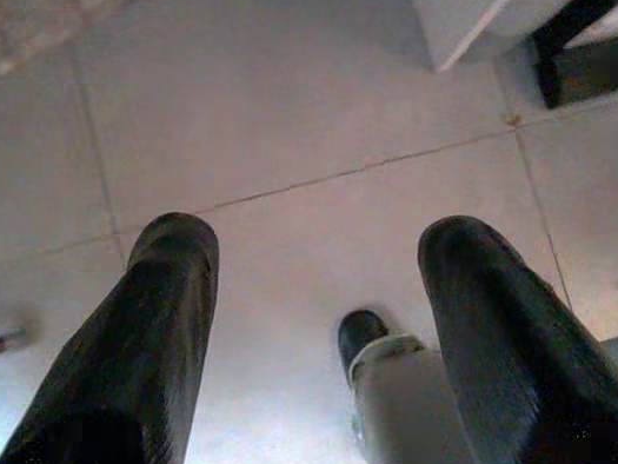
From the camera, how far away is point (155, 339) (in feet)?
0.208

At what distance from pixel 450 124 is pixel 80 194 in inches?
20.14

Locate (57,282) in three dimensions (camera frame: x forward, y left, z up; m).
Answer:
(0.630, 0.337, -0.067)

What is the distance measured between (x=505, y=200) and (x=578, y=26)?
22.5 cm

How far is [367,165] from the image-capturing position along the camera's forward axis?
0.644 metres

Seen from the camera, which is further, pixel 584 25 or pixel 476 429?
pixel 584 25

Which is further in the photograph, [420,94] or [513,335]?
[420,94]

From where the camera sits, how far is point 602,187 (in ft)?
2.155

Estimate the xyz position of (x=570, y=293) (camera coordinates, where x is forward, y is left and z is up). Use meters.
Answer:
(0.649, -0.348, -0.082)

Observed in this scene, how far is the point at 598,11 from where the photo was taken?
0.523m

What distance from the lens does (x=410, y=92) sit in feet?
2.131

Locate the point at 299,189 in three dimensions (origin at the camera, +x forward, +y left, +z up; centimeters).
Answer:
(64.0, 1.3, 5.8)

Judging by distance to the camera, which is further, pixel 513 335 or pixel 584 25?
pixel 584 25

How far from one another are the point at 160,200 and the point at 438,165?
0.378 metres

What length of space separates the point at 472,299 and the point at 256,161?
58.0cm

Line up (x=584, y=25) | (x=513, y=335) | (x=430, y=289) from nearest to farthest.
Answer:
1. (x=513, y=335)
2. (x=430, y=289)
3. (x=584, y=25)

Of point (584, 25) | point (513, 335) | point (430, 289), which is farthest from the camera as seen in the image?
point (584, 25)

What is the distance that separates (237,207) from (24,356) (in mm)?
345

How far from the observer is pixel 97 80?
645mm

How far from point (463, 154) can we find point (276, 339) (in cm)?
35.2

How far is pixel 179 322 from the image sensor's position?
0.229 feet

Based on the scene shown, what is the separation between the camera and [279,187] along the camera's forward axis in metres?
0.640

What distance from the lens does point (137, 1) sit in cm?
65.1
